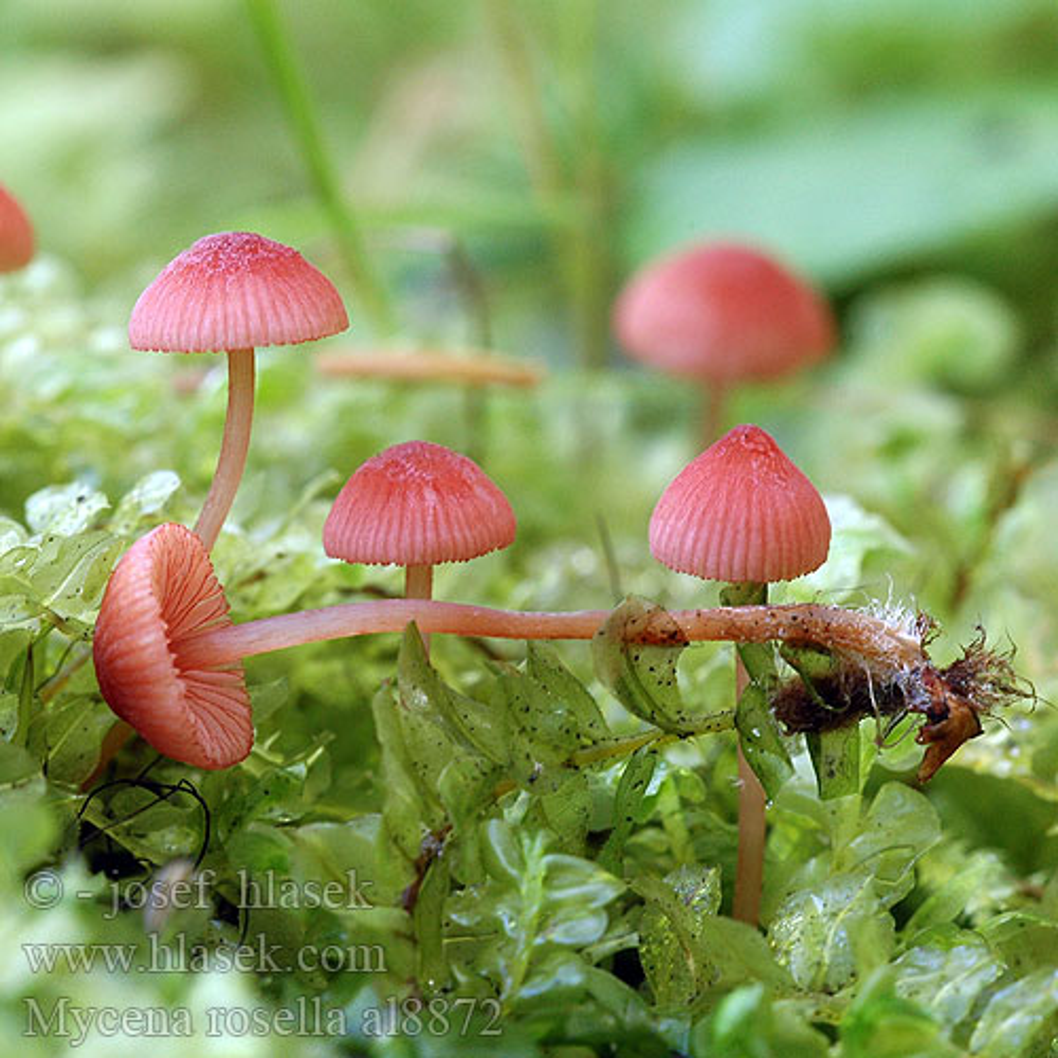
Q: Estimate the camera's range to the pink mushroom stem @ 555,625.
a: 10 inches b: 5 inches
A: b: 5 inches
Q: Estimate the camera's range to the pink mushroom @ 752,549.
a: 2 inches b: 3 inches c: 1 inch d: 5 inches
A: d: 5 inches
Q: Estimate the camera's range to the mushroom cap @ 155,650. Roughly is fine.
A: 5 inches
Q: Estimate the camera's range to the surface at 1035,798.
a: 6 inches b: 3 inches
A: a: 6 inches
